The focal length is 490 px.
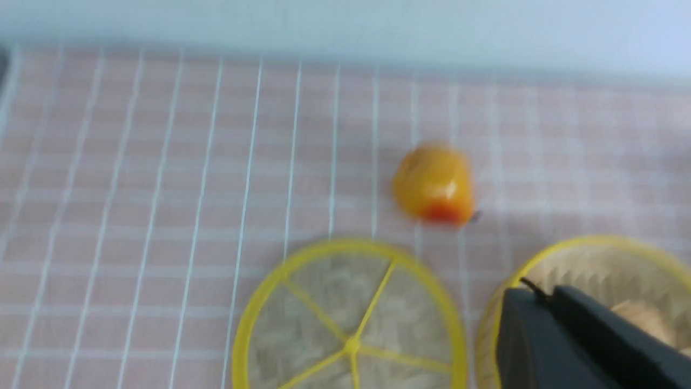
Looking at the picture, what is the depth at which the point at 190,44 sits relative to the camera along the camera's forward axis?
2.058 feet

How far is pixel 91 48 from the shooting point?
0.642 meters

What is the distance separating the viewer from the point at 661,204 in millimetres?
564

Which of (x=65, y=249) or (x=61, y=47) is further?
(x=61, y=47)

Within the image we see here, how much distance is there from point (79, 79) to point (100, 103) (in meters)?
0.051

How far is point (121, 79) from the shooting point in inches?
24.39

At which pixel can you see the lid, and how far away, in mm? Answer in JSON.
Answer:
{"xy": [349, 318], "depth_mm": 467}

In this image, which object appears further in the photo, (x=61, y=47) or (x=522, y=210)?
(x=61, y=47)

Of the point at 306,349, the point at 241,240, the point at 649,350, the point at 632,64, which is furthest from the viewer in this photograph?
the point at 632,64

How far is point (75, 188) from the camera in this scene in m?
0.547

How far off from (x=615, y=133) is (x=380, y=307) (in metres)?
0.377

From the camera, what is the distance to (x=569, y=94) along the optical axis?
2.068 feet

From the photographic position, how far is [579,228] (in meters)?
0.548

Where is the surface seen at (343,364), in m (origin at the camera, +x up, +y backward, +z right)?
(-0.150, -0.447, -0.004)

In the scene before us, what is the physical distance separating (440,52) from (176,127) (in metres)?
0.340

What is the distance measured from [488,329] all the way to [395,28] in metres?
0.360

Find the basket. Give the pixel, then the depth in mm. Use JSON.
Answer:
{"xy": [593, 245], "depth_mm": 476}

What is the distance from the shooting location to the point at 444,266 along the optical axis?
525mm

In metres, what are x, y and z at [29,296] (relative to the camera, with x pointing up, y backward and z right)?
(-0.097, -0.492, -0.320)
